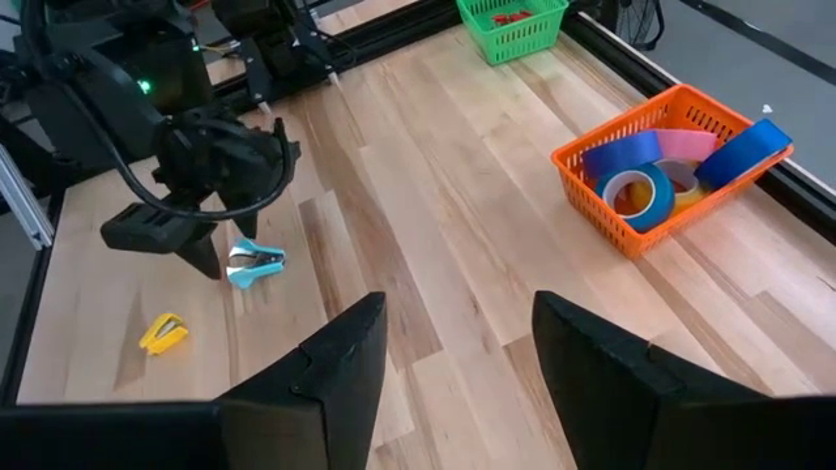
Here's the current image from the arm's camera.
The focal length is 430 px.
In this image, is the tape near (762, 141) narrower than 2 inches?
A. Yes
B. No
A
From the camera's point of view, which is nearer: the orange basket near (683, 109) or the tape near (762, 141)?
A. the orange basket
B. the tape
B
